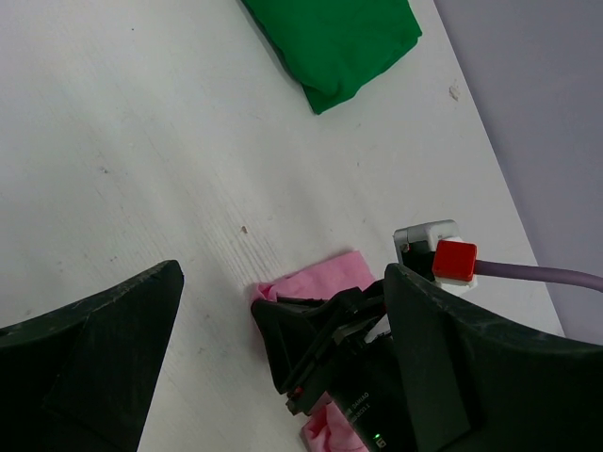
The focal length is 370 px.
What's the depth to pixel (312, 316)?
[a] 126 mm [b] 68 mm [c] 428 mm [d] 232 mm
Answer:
[d]
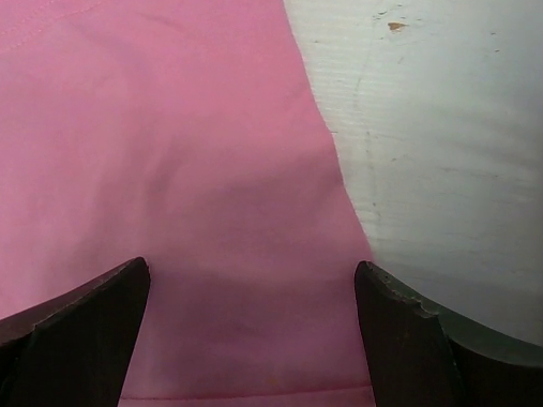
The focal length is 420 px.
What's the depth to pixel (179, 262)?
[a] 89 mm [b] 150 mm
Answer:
[b]
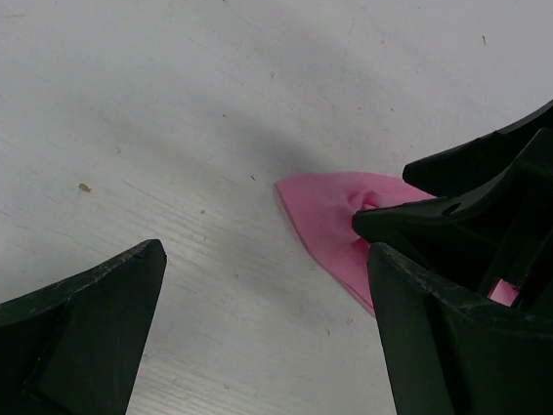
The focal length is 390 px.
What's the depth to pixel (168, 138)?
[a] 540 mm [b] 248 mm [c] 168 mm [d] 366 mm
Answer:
[b]
